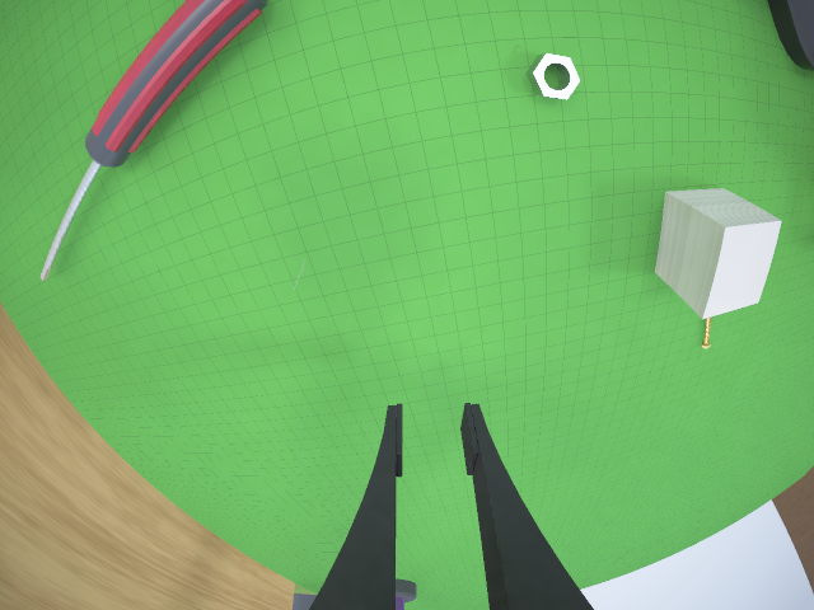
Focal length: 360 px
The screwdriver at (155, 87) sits 12.7 centimetres from the gripper's fingertips.
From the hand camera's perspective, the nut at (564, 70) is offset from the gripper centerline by 10.2 centimetres up.
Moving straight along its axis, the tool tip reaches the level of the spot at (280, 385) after 3.6 centimetres.
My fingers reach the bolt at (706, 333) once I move 14.6 centimetres to the right, 0.1 centimetres up and 3.6 centimetres forward.
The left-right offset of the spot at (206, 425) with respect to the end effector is 11.7 centimetres to the left.
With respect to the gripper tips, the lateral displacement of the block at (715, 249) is 9.0 centimetres to the right.
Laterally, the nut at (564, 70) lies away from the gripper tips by 3.8 centimetres to the right.
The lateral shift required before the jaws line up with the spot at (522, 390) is 4.5 centimetres to the right.
